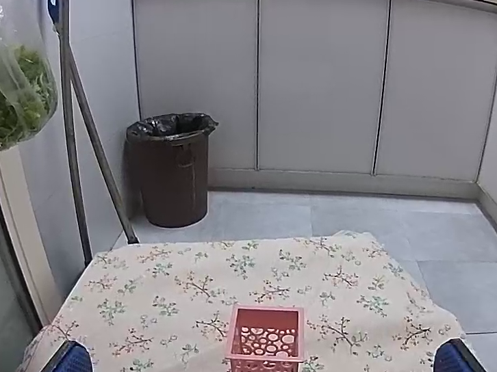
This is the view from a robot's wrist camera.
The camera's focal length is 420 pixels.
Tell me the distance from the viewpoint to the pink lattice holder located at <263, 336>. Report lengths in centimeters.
46.9cm.

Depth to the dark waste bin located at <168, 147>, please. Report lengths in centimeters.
115.4cm.

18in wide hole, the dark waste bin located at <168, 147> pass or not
Yes.

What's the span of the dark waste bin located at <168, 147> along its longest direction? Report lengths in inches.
14.4in.

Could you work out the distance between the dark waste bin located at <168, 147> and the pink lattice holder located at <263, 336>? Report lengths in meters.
0.816m.

